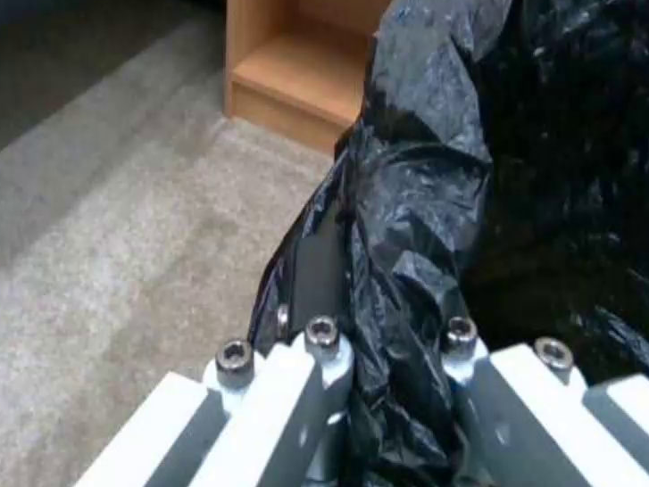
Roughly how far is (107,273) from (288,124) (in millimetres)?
354

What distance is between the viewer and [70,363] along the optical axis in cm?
44.7

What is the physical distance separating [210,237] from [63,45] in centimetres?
52.1

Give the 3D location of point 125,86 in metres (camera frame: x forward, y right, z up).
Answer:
(0.782, -0.362, 0.215)

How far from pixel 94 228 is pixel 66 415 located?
0.685 feet

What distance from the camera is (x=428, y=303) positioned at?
0.09 metres

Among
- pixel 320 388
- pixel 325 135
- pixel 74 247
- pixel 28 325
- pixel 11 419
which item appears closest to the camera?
pixel 320 388

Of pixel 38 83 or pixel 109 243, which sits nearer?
pixel 109 243

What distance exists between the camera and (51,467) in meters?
0.39

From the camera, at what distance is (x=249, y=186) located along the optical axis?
26.29 inches

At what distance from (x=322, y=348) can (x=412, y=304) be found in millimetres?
21

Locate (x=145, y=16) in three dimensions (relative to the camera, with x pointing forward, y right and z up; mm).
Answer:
(974, -405, 387)

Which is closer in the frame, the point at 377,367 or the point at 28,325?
the point at 377,367

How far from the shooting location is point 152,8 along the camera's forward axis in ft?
3.30

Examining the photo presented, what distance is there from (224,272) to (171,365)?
0.12 m

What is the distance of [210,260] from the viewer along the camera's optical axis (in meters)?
0.56

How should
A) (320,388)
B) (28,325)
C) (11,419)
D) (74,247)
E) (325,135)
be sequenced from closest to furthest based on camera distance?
(320,388) → (11,419) → (28,325) → (74,247) → (325,135)

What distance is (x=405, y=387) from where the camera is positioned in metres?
0.09

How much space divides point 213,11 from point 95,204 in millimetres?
608

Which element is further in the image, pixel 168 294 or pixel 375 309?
pixel 168 294

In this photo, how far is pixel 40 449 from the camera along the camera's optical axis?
39.2 centimetres

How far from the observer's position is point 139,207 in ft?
1.97

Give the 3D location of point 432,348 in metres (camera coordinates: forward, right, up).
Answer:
(0.093, 0.023, -0.017)
